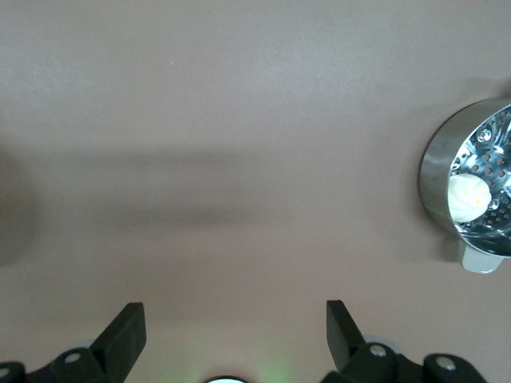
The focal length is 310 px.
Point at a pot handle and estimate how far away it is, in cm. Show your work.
Position in the image: (476, 261)
Edge pixels: (458, 253), (495, 268)
Size in pixels = √((495 - 458)² + (268 - 253)²) = 40 px
Physical size ≈ 6.2 cm
Depth = focal length × physical size / size in pixels = 310 × 6.2 / 40 = 48.0 cm
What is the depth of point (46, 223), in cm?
53.3
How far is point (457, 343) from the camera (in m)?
0.600
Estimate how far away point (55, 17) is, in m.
0.448
